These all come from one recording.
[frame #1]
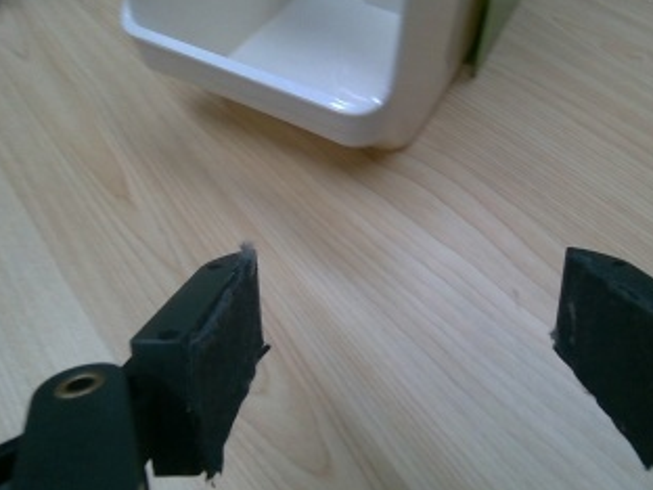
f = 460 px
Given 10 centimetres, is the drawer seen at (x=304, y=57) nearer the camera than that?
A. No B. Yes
A
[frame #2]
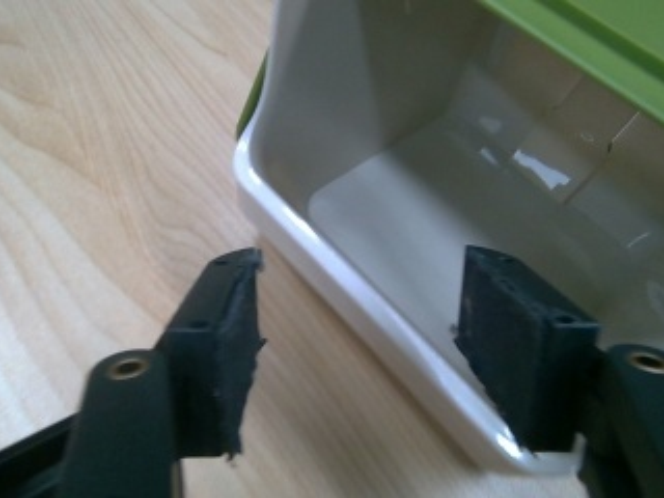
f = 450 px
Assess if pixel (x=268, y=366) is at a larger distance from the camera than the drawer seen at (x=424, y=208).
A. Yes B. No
B
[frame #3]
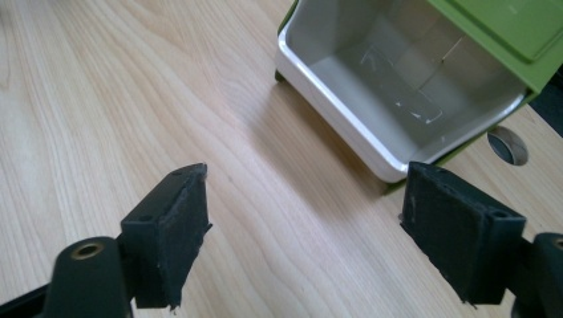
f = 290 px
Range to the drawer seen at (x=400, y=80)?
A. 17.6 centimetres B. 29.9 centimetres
B
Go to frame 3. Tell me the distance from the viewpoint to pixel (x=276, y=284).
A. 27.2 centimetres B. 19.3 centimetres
B
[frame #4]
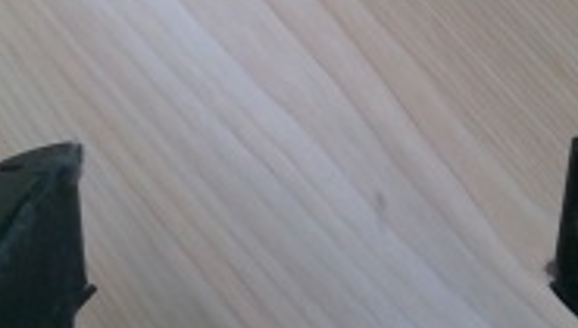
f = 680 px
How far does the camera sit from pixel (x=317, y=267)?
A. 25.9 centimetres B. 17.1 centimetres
B
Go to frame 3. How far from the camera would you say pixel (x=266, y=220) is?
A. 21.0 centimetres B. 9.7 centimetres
A
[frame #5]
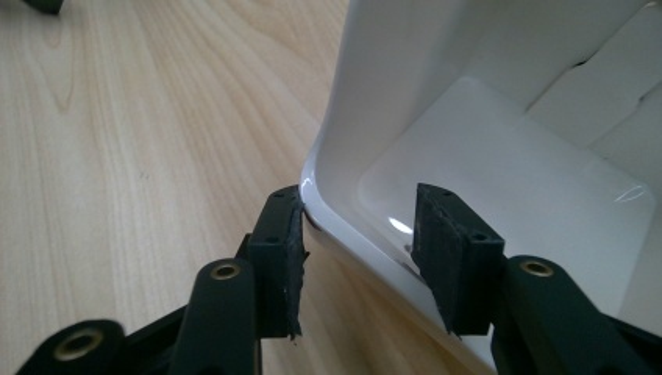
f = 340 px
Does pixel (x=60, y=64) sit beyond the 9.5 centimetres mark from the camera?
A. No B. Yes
B
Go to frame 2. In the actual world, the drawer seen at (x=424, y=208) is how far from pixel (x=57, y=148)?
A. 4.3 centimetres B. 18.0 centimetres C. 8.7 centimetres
B
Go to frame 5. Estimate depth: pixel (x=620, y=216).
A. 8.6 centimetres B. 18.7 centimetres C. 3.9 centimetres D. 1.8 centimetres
B
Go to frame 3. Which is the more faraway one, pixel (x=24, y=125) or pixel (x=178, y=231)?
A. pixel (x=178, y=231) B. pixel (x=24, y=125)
B
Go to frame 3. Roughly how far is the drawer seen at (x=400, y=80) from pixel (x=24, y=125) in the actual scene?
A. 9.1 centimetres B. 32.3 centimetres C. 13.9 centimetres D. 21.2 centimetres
B
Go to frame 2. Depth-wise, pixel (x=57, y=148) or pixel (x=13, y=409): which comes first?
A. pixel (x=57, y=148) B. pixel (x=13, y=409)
B
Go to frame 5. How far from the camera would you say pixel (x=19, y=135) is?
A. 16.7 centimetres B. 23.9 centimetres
A
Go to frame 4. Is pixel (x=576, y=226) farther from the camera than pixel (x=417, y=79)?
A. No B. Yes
A
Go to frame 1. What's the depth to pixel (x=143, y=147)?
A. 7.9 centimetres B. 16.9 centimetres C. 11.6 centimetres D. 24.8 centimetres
D
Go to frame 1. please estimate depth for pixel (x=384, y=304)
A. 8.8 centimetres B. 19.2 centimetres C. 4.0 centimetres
B
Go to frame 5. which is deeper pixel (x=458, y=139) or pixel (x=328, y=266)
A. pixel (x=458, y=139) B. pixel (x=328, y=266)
A
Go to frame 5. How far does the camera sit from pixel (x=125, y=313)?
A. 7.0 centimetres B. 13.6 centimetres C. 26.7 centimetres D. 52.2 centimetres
B
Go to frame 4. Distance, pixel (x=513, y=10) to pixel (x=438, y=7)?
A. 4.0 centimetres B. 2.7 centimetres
B
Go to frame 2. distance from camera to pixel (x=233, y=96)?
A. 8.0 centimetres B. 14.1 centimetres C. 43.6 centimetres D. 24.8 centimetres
D
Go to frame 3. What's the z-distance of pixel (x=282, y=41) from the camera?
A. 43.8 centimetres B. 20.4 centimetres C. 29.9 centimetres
B
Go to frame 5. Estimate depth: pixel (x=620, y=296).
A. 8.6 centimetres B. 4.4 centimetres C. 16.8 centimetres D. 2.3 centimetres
C
